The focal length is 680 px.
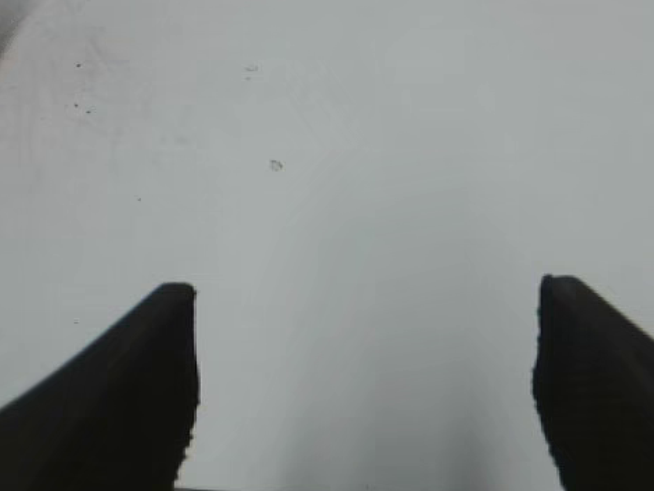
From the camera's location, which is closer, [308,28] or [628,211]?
[628,211]

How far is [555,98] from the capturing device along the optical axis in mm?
445

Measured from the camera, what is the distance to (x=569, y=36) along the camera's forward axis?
47.7cm

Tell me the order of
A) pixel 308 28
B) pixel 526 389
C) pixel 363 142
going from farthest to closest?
pixel 308 28
pixel 363 142
pixel 526 389

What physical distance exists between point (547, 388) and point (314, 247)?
27.3 cm

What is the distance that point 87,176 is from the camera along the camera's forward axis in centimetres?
40.6

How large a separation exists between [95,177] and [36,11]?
15.6 cm

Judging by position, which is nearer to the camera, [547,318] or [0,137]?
[547,318]

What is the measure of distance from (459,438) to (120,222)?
214mm

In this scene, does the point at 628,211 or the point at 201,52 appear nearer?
the point at 628,211

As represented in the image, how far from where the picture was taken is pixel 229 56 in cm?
46.1

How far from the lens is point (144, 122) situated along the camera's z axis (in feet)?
1.41

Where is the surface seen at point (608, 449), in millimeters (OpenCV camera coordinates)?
(37, 27, 91)

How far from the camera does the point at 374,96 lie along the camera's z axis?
1.457 feet

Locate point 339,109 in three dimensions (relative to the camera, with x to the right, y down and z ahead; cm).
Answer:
(0.8, -8.8, 43.8)

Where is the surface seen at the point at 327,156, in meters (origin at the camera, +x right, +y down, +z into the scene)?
(0.000, -0.054, 0.417)

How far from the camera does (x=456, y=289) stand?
37.0cm

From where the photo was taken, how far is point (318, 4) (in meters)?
0.49

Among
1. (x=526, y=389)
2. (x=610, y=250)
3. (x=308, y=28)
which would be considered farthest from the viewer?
(x=308, y=28)

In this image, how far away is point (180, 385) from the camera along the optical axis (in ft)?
0.37

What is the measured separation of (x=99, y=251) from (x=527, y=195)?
0.24 meters

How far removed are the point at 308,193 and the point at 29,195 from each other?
0.508 feet

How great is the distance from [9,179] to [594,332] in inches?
15.02
